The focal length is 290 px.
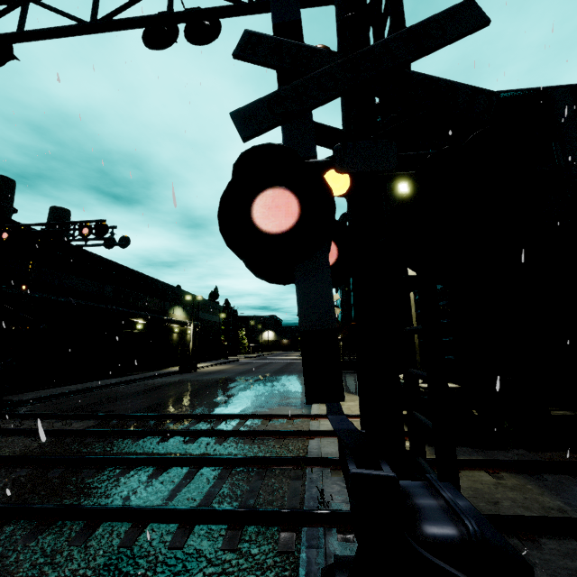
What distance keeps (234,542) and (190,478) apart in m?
2.46

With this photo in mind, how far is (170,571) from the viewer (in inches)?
144

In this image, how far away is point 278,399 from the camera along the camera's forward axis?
1570 cm

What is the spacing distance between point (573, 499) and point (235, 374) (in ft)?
90.6

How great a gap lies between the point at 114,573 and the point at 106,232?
1309 cm

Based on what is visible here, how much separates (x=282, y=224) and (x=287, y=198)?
0.17m

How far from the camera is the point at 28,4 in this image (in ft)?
17.1

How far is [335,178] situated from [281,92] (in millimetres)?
745

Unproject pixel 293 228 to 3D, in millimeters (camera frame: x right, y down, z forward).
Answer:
(31, -375, 1804)

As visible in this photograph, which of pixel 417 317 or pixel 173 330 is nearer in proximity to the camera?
pixel 417 317

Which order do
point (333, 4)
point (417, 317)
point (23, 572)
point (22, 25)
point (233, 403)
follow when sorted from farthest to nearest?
point (233, 403), point (417, 317), point (22, 25), point (333, 4), point (23, 572)

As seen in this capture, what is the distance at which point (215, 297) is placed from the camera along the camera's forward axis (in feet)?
222

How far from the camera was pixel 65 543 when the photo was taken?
13.6 feet

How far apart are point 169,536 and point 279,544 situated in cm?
163

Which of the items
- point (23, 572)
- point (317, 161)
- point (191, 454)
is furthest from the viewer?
point (191, 454)

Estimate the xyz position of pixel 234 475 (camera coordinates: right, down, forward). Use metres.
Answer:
(-1.14, 3.99, 6.16)

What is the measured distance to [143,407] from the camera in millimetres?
14406

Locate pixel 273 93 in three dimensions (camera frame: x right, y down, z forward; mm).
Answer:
(-109, -1430, 2113)

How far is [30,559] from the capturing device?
12.8 ft

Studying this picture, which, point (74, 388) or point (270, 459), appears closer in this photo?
point (270, 459)

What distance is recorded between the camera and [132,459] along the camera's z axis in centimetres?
670

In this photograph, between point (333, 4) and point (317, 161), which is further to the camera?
point (333, 4)

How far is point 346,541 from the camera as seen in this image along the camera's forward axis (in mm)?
3941
